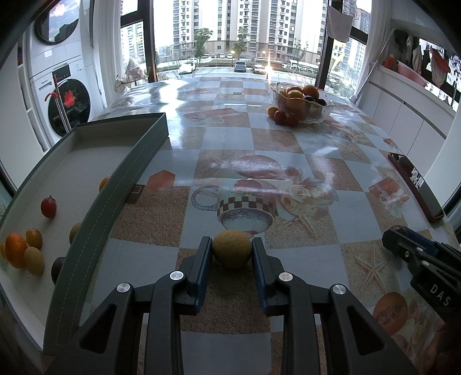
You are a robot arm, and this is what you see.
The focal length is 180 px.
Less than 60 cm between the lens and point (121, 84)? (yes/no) no
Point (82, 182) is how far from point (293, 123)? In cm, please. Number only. 32.4
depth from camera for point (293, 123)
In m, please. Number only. 0.264
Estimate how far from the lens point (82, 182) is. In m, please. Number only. 0.166
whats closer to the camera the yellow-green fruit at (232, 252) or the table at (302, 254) yellow-green fruit
